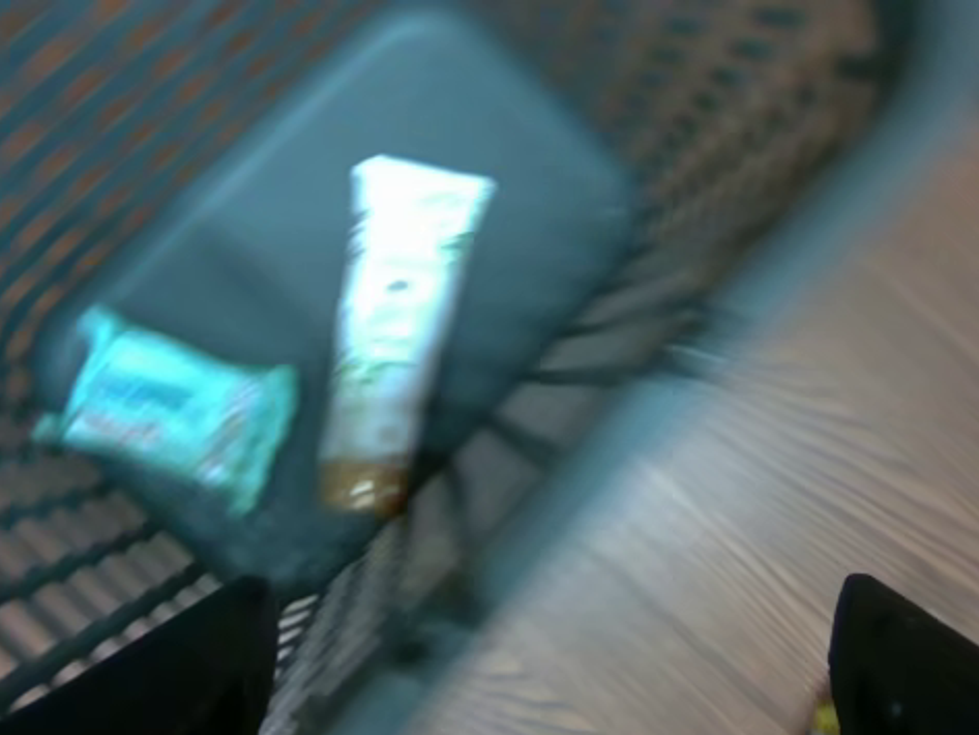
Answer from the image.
Prompt: Does reaching the pale green pouch at <183, 413> mean moving the hand left or right? Tell me briefly.
Response: Left for the pale green pouch at <183, 413>.

Prompt: If we only count the gripper's forward direction, how far is the pale green pouch at <183, 413> from the fingertips, in centimetres? Tell me briefly.
Response: Around 26.2cm to go.

